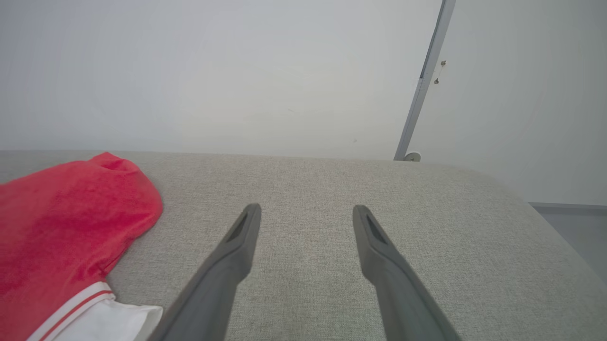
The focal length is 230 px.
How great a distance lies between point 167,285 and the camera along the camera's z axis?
193 mm

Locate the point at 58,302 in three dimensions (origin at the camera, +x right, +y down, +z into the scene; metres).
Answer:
(-0.183, 0.099, 0.164)

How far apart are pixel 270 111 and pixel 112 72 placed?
30.7cm

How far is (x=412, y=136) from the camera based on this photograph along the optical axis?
58.0 centimetres

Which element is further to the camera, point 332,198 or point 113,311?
point 332,198

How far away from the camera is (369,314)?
18.5 cm

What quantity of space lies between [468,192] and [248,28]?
434mm

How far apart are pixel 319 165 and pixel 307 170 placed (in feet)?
0.082

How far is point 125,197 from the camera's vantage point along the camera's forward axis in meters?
0.232

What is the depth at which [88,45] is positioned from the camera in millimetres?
403

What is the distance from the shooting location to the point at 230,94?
466 mm

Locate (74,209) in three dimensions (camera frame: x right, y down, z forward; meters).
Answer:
(-0.212, 0.036, 0.209)

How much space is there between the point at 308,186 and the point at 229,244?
22.7 centimetres

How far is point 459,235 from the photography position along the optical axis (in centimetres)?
25.3

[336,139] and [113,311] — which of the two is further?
[336,139]

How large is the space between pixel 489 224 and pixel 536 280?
0.070m

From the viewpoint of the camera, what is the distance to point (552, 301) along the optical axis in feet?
0.646

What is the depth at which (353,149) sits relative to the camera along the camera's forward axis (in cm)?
54.3

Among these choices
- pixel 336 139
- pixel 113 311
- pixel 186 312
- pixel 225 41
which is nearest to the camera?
pixel 186 312

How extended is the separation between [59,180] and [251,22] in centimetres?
35.1

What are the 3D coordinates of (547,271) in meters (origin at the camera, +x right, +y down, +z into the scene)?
(0.244, 0.101, 0.223)

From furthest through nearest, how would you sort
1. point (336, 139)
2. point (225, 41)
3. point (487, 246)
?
point (336, 139) > point (225, 41) > point (487, 246)
